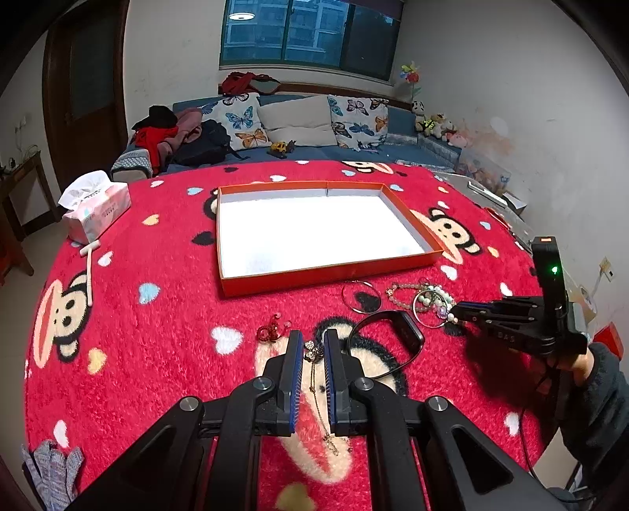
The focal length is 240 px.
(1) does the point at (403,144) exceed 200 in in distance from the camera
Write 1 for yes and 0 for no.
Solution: 0
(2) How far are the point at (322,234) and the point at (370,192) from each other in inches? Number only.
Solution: 6.6
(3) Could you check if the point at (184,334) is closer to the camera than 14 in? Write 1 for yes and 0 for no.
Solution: 1
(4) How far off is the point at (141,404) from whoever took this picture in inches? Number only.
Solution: 5.9
